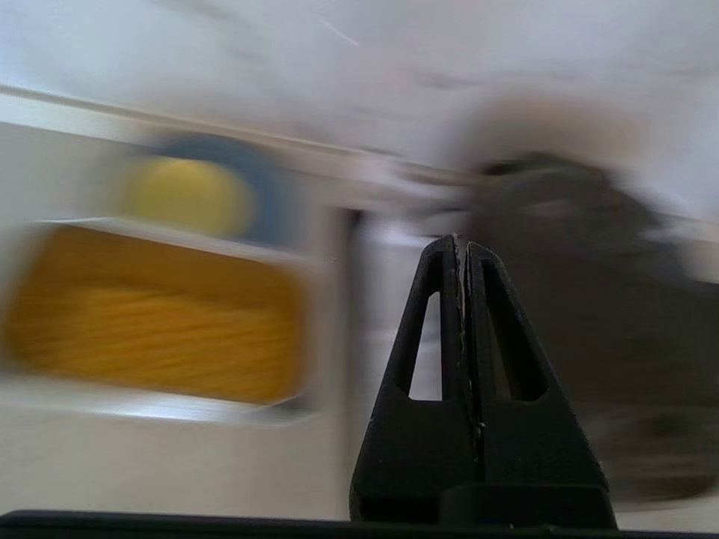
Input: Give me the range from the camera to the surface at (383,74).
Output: 0.574 meters
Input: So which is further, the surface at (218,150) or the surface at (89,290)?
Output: the surface at (218,150)
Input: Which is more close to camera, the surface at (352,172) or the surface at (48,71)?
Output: the surface at (48,71)
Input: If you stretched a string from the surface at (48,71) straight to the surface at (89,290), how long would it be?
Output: 0.251 meters
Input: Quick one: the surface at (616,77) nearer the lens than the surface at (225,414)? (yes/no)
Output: no
